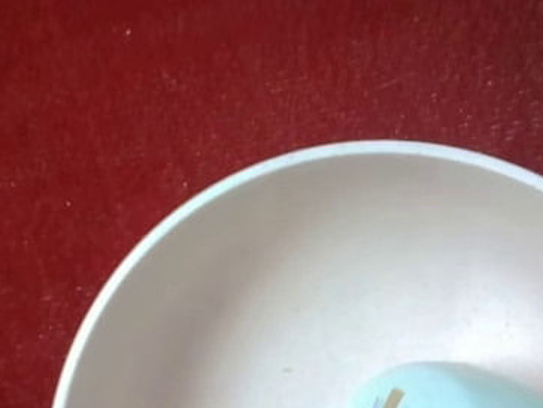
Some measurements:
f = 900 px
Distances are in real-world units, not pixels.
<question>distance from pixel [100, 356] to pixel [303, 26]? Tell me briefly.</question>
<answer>Roughly 12.1 cm.</answer>
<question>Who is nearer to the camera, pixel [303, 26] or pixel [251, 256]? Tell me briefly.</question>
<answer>Pixel [251, 256] is closer to the camera.</answer>
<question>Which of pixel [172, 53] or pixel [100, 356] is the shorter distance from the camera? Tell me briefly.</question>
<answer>I'd say pixel [100, 356].</answer>
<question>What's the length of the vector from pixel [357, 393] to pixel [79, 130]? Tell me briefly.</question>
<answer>Best guess: 11.3 cm.</answer>
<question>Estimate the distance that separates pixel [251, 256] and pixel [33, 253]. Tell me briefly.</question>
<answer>The distance is about 7.8 cm.</answer>
